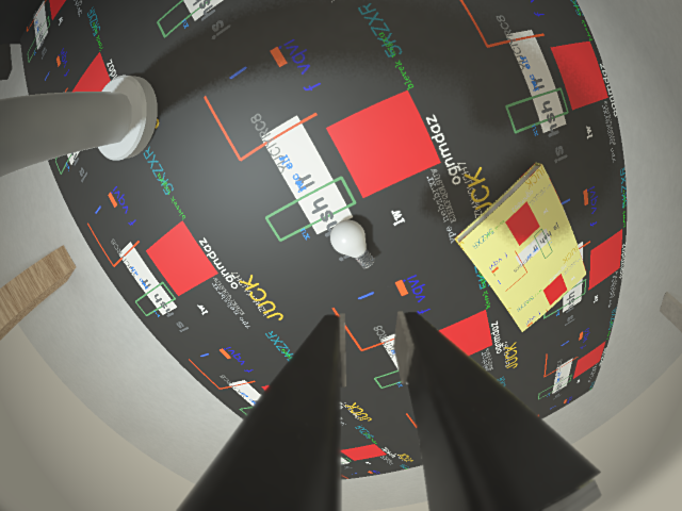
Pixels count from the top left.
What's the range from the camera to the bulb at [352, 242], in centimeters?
21.7 cm
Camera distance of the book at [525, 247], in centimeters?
23.1 cm
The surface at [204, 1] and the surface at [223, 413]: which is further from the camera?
The surface at [223, 413]
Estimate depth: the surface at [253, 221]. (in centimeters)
24.3 cm
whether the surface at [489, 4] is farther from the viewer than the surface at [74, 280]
No
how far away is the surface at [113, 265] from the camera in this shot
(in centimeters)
27.3 cm
